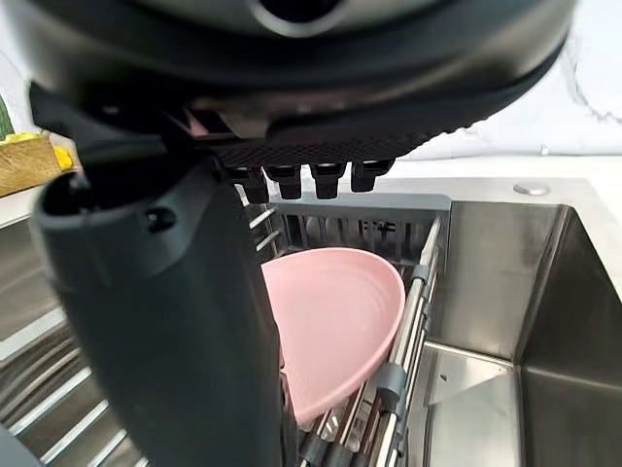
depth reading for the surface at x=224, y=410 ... 6.1 cm
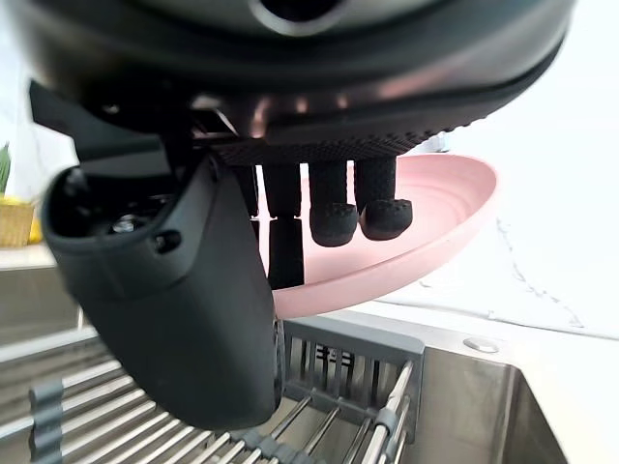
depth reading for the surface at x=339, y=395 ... 26.2 cm
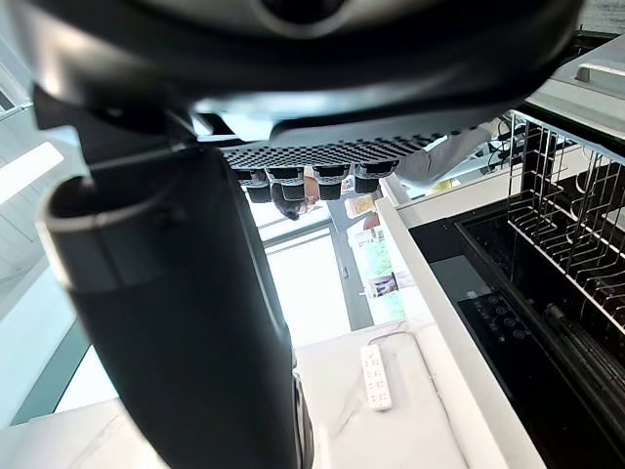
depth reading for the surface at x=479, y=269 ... 59.5 cm
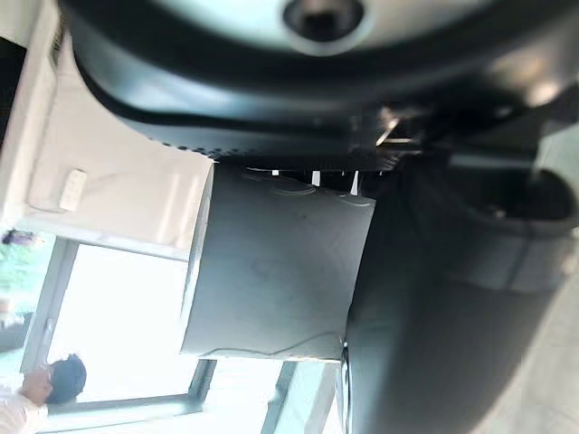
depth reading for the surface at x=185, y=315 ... 8.5 cm
